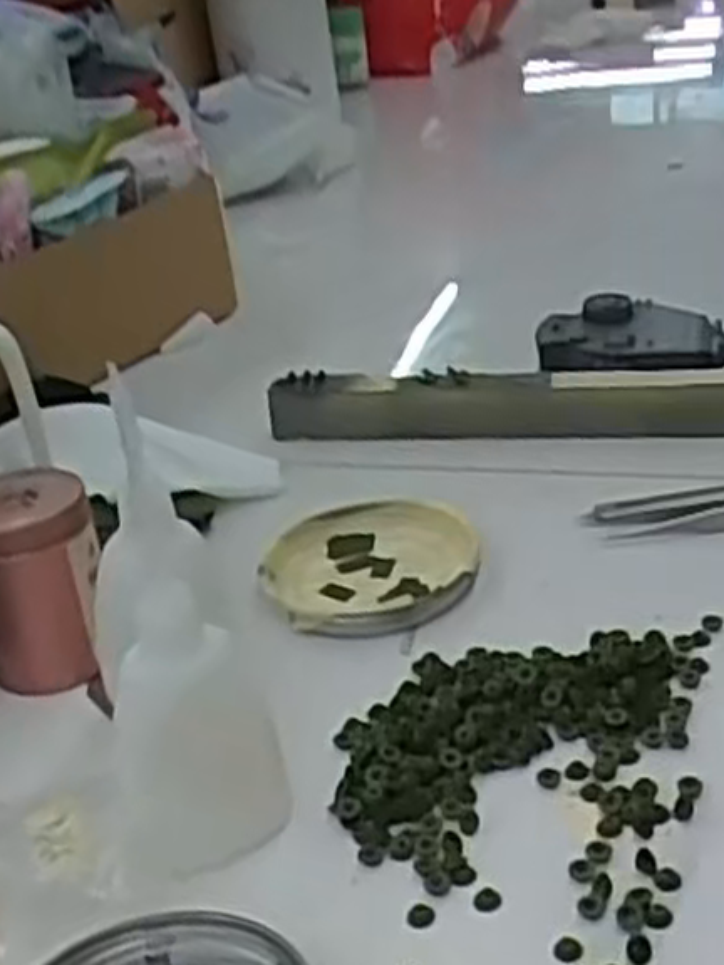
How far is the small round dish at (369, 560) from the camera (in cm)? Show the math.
Endpoints: (259, 580), (480, 551)
Real size ≈ 8.3 cm
Size in pixels = sqrt((480 - 259)^2 + (580 - 551)^2) = 223 px
Focal length ≈ 1300 px
Depth = focal length * real size / size in pixels = 1300 * 8.3 / 223 = 48.4 cm
